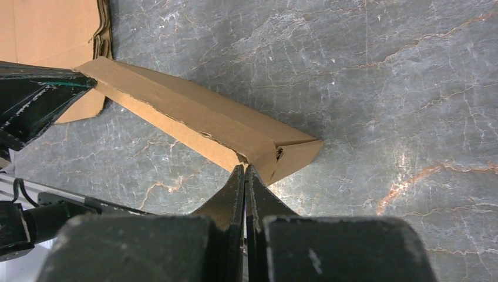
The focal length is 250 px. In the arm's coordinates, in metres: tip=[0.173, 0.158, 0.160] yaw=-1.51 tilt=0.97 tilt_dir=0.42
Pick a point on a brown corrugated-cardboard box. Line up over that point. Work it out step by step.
Brown corrugated-cardboard box: pixel (235, 135)
Where the gripper would land: (265, 165)
Error right in the image ≈ -0.012 m
Error up in the image ≈ 0.021 m
Image right, in the arm's axes = (cos(yaw), sin(yaw)) = (cos(-1.51), sin(-1.51)) = (0.061, -0.998)
Image up, in the arm's axes = (-sin(yaw), cos(yaw)) = (0.998, 0.061)
Move = error right × image right + error up × image up = -0.012 × (0.061, -0.998) + 0.021 × (0.998, 0.061) = (0.020, 0.013) m
Goal = tip + move = (0.173, 0.158) + (0.020, 0.013) = (0.193, 0.171) m
Length of the move = √(0.020² + 0.013²) = 0.024 m
Lined up before moving (within 0.02 m)? 0.024 ≥ 0.02, so no
